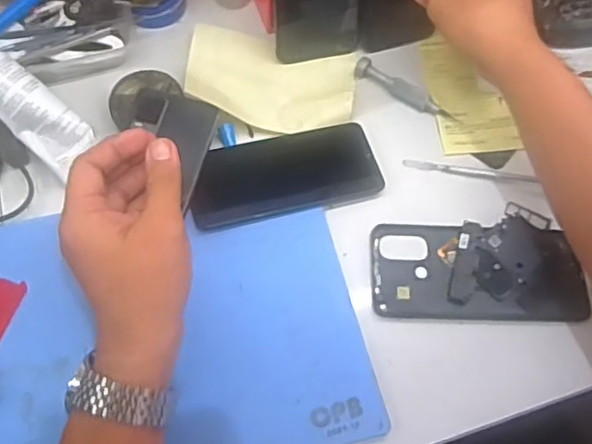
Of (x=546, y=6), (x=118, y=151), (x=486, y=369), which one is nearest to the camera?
(x=118, y=151)

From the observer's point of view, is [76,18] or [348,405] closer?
[348,405]

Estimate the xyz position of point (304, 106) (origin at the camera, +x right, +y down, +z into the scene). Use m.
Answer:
(0.007, -0.102, 0.532)

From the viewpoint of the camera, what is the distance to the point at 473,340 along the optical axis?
1.534 feet

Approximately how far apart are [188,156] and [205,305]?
121 millimetres

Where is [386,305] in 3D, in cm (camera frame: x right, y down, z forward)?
(7.0, 6.4, 47.2)

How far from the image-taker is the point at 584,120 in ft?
1.370

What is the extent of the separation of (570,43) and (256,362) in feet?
1.380

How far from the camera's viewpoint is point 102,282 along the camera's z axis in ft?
1.185

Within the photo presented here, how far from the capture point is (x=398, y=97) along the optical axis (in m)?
0.542

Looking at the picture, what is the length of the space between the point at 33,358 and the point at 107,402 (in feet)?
0.376

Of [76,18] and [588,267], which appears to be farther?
[76,18]

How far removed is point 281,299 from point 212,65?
0.731 ft

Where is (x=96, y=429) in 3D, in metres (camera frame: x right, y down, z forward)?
(-0.112, 0.117, 0.349)

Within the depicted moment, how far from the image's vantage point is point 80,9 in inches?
20.38

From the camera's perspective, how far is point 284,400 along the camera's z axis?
0.434 m

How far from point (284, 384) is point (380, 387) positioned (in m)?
0.069

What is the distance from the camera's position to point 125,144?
40.3 cm

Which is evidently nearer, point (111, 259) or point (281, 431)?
point (111, 259)

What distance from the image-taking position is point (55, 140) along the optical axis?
48.5cm

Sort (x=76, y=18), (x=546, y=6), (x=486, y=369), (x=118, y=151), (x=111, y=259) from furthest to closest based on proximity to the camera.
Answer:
(x=546, y=6), (x=76, y=18), (x=486, y=369), (x=118, y=151), (x=111, y=259)

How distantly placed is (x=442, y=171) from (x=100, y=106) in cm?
30.5

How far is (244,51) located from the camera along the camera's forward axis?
56.1cm
